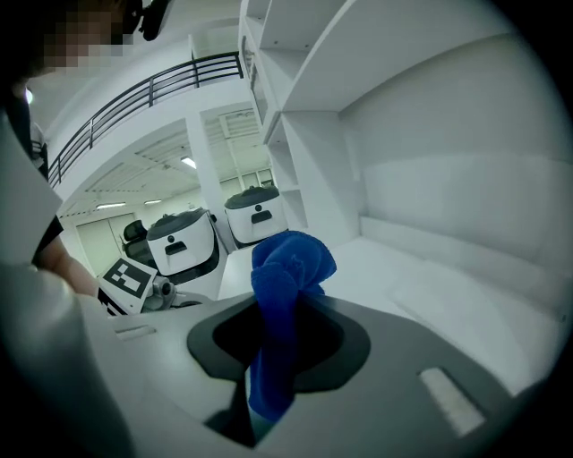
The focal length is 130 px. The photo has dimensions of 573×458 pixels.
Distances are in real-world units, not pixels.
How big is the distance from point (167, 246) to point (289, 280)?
1092mm

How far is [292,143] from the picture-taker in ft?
1.27

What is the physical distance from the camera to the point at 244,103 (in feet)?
4.74

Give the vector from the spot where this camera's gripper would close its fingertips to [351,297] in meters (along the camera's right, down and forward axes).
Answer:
(0.159, 0.113, 0.160)

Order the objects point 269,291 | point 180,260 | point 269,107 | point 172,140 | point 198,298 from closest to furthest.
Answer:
point 269,291 → point 198,298 → point 269,107 → point 180,260 → point 172,140

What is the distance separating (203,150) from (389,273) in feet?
6.69

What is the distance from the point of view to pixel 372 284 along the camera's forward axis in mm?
279

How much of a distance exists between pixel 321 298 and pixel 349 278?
0.30 metres

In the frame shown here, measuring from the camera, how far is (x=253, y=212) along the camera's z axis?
1026mm

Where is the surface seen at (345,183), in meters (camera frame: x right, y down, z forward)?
(0.224, -0.149, 0.465)

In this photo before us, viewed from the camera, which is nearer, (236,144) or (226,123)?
(226,123)

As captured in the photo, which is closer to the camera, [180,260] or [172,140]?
[180,260]

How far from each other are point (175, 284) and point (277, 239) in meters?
1.19

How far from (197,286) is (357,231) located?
113.9 centimetres

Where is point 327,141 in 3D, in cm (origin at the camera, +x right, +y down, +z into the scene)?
(14.7, -28.5, 41.4)

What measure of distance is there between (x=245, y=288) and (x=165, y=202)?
4.47 metres

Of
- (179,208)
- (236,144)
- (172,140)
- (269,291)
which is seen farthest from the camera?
(179,208)

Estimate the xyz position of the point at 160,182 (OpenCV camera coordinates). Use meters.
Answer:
(-3.311, -1.129, 2.787)

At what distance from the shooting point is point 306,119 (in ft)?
1.25

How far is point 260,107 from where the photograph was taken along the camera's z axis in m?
0.51

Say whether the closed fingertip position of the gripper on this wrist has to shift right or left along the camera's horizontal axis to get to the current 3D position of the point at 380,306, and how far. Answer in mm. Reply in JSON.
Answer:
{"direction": "right", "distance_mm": 202}

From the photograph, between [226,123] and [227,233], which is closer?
[227,233]

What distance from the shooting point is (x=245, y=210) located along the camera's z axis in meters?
1.01

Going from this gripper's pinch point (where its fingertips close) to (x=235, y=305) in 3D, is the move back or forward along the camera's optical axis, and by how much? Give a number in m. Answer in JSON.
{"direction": "back", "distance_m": 0.035}

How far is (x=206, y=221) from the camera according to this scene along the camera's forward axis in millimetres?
1041

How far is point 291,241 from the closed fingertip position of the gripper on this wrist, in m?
0.04

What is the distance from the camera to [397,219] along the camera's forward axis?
370 mm
